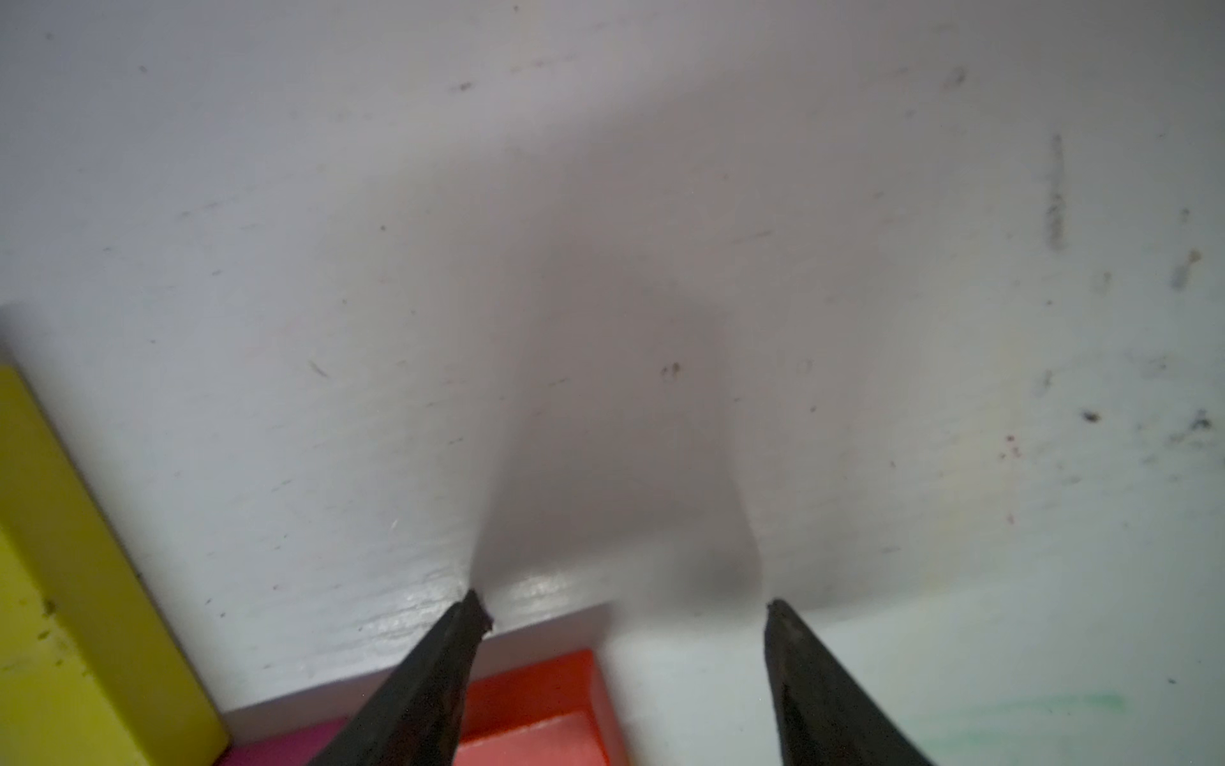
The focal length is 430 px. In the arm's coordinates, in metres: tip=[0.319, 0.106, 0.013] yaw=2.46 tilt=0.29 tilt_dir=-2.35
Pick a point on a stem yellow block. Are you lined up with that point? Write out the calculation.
Stem yellow block: at (104, 700)
Where the gripper would land: (612, 611)
Gap right in the image ≈ -0.098 m
Gap up in the image ≈ -0.006 m
Image right, in the arm's axes = (cos(yaw), sin(yaw)) = (cos(2.46), sin(2.46)) = (-0.777, 0.630)
Image up, in the arm's axes = (-sin(yaw), cos(yaw)) = (-0.630, -0.777)
Move = gap right × image right + gap up × image up = -0.098 × (-0.777, 0.630) + (-0.006) × (-0.630, -0.777) = (0.080, -0.057) m
Target = tip + move = (0.319, 0.106) + (0.080, -0.057) = (0.399, 0.049) m
Distance to move = √(0.080² + (-0.057)²) = 0.098 m
Lined up (within 0.02 m)? 0.098 ≥ 0.02, so no
